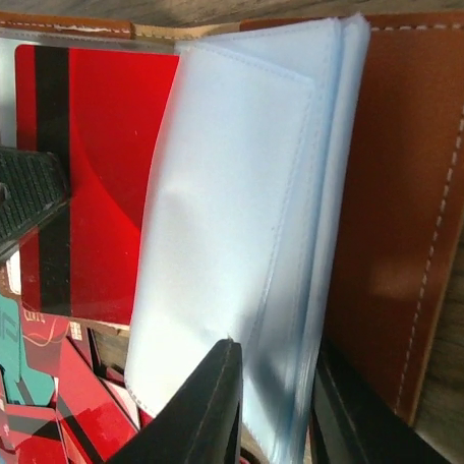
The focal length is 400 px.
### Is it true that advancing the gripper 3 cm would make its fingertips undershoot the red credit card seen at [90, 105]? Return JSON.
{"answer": true}

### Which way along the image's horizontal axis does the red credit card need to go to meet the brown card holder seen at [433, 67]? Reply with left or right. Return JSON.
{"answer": "right"}

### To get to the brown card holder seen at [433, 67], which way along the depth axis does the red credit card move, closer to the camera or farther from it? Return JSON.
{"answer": "closer"}

